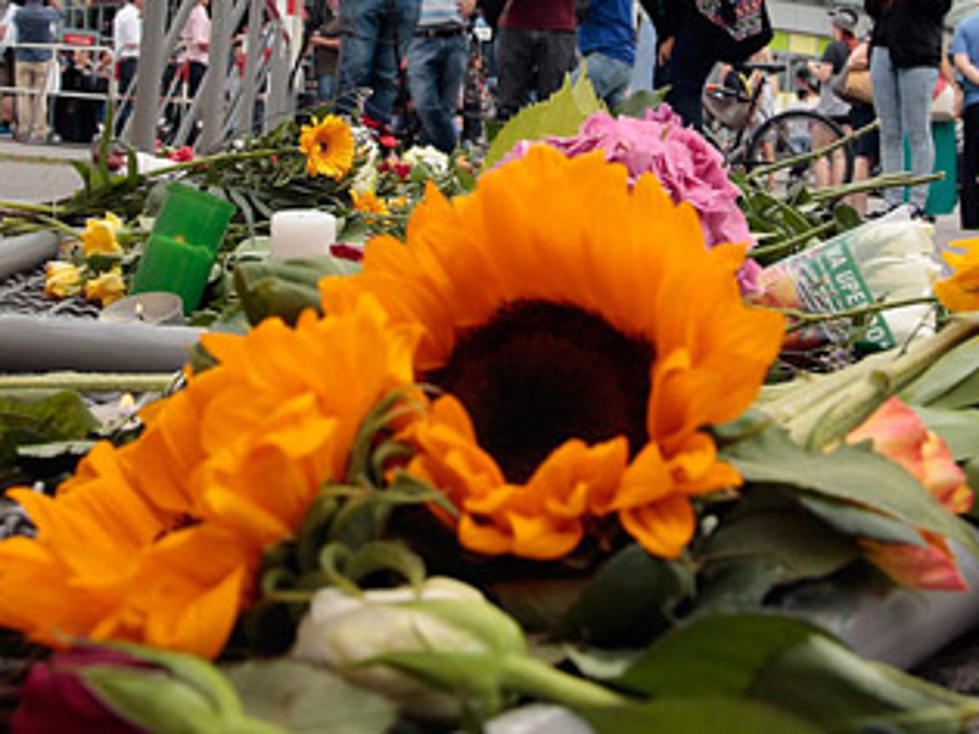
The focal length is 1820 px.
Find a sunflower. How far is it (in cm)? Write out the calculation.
Pixel: (188, 496)
Edges: (7, 626), (405, 334)
Size in pixels = √((405 − 7)² + (626 − 334)²) = 494 px
True size ≈ 15.6 cm
Distance from the camera = focal length × true size / size in pixels = 1820 × 15.6 / 494 = 57.5 cm
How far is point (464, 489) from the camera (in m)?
0.581
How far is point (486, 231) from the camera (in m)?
0.614
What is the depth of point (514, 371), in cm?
60.6
